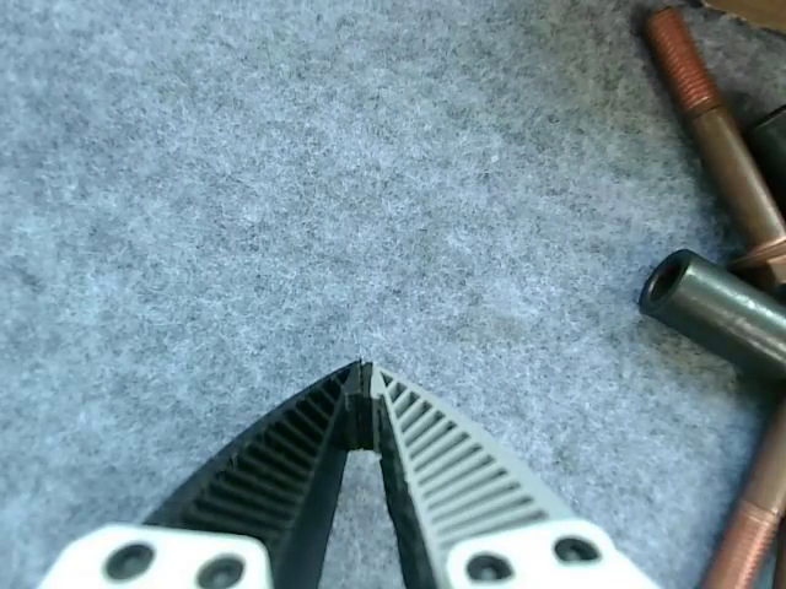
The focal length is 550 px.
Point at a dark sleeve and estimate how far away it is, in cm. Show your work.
Position in the image: (719, 313)
Edges: (705, 347), (743, 282)
Size in pixels = √((743 - 705)² + (347 - 282)²) = 75 px
True size ≈ 1.6 cm
Distance from the camera = focal length × true size / size in pixels = 550 × 1.6 / 75 = 11.7 cm
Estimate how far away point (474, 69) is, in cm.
12.9
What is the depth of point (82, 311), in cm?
11.9
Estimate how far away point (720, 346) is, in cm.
12.0
